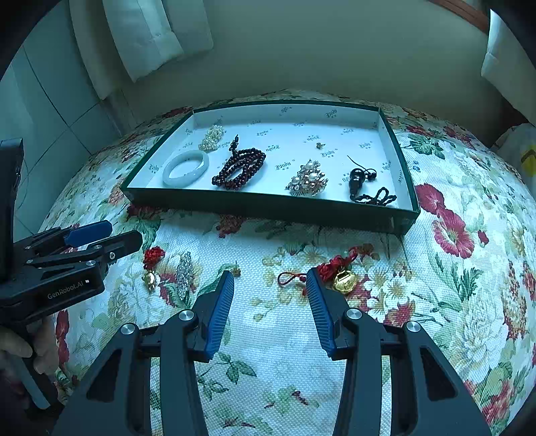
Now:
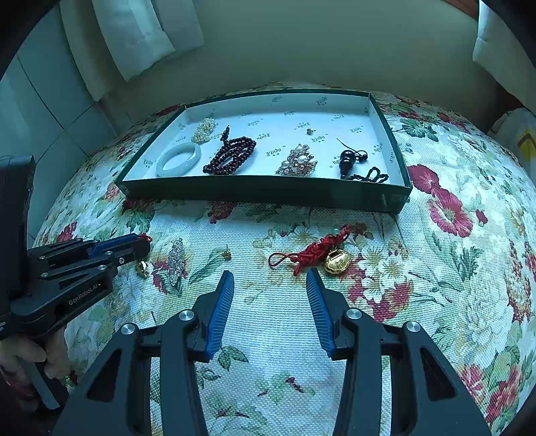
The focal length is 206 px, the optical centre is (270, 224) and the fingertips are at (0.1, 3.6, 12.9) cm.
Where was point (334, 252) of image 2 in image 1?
[342, 273]
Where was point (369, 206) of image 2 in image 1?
[377, 227]
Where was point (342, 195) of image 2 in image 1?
[351, 216]
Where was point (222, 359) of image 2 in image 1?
[231, 372]
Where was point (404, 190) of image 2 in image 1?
[412, 214]
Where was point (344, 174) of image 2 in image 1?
[353, 193]
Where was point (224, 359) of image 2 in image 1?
[233, 373]
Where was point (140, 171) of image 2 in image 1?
[146, 176]
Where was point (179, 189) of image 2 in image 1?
[187, 200]
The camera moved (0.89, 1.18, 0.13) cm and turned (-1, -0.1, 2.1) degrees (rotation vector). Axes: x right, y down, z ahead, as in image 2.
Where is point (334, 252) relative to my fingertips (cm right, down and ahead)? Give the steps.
In image 1: (342, 273)
Lens distortion: too large to triangulate
Depth ≈ 14.4 cm
Right of the camera ≈ 4.7 cm
Down from the camera ≈ 2.0 cm
From the fingertips = (right, down, depth) - fingertips = (4.7, 2.0, 14.4) - (0.1, 3.6, 12.9) = (4.6, -1.6, 1.5) cm
Would the fingertips close on that exact spot? no
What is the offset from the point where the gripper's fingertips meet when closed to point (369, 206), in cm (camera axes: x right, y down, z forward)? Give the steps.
In image 1: (377, 227)
Lens distortion: too large to triangulate
Depth ≈ 15.9 cm
Right of the camera ≈ 8.4 cm
Down from the camera ≈ -1.6 cm
From the fingertips = (right, down, depth) - fingertips = (8.4, -1.6, 15.9) - (0.1, 3.6, 12.9) = (8.3, -5.2, 3.0) cm
Would the fingertips close on that exact spot? no
